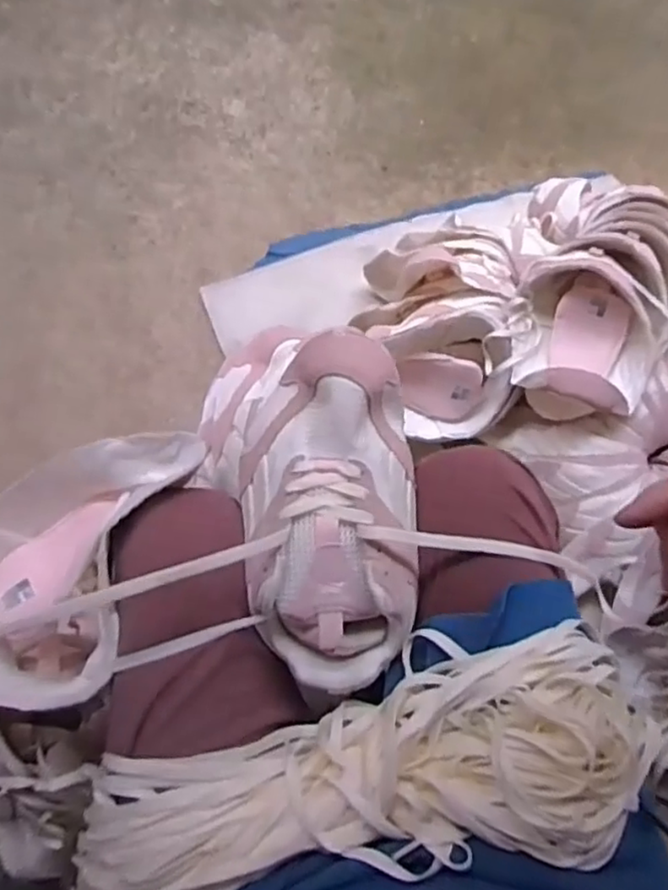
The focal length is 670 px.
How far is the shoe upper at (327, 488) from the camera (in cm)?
47.2
